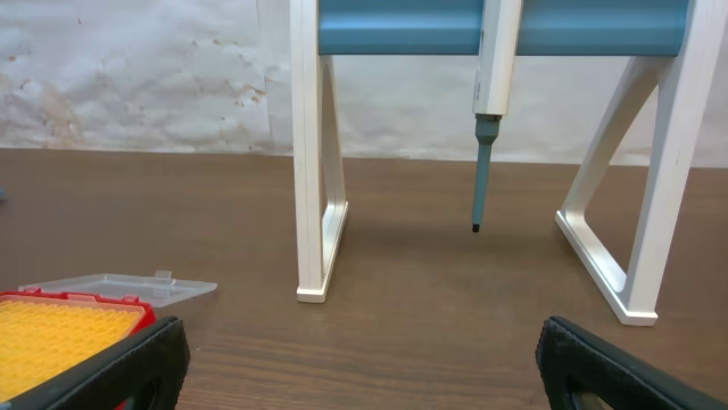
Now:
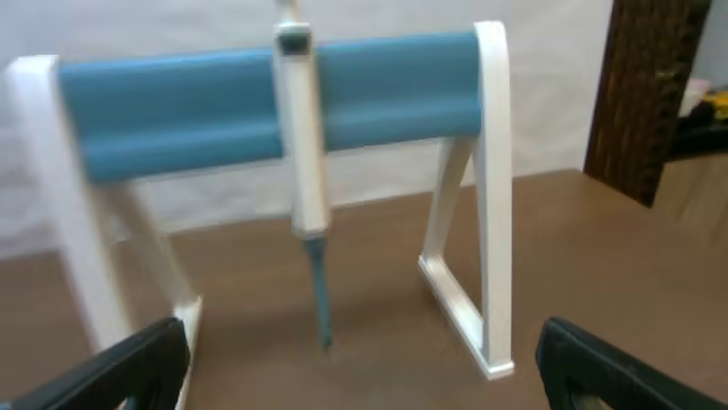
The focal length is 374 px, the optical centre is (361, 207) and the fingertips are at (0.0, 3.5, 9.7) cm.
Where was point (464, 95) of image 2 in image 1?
[670, 12]
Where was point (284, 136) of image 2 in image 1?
[487, 25]
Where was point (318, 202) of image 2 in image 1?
[504, 89]
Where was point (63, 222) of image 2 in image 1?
[295, 80]
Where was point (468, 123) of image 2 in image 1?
[667, 43]
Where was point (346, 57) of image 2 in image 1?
out of view
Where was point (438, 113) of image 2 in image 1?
[637, 29]
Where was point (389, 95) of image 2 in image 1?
[590, 4]
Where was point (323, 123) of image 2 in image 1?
[520, 22]
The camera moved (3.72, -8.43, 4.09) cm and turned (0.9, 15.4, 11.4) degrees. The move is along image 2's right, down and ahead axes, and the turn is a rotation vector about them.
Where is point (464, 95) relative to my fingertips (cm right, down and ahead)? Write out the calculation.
Match in image 1: (670, 12)
Lens distortion: small
Without the rotation = (670, 12) rotated by (-0.9, -15.4, -11.4) degrees = (493, 7)
Disparity in y = 7 - 95 = -88 px
Pixels from centre = 7 - 207 = -200 px
Depth = (focal length * move down - pixels from centre * move ahead) / disparity = (374 * (-8.43) - (-200) * 4.09) / (-88) = (-3152.82 - (-818)) / (-88) = -2334.82 / (-88) = 26.5 cm
Right of the camera = (x - centre x) * depth / focal length = (464 - 361) * 26.5 / 374 = 7.3 cm
Down from the camera = (y - centre y) * depth / focal length = (95 - 207) * 26.5 / 374 = -7.9 cm
Offset = (right, down, depth) - fingertips = (7.3, -7.9, 26.5) - (0.0, 3.5, 9.7) = (7.3, -11.4, 16.8) cm
Between the fingers? no
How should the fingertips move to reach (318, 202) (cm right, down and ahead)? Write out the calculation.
Match in image 1: (504, 89)
Lens distortion: small
Without the rotation = (504, 89) rotated by (-0.9, -15.4, -11.4) degrees = (374, 87)
Disparity in y = 87 - 202 = -115 px
Pixels from centre = 87 - 207 = -120 px
Depth = (focal length * move down - pixels from centre * move ahead) / disparity = (374 * (-8.43) - (-120) * 4.09) / (-115) = (-3152.82 - (-490.8)) / (-115) = -2662.02 / (-115) = 23.1 cm
Right of the camera = (x - centre x) * depth / focal length = (318 - 361) * 23.1 / 374 = -2.7 cm
Down from the camera = (y - centre y) * depth / focal length = (202 - 207) * 23.1 / 374 = -0.3 cm
Offset = (right, down, depth) - fingertips = (-2.7, -0.3, 23.1) - (0.0, 3.5, 9.7) = (-2.7, -3.8, 13.4) cm
Between the fingers? no
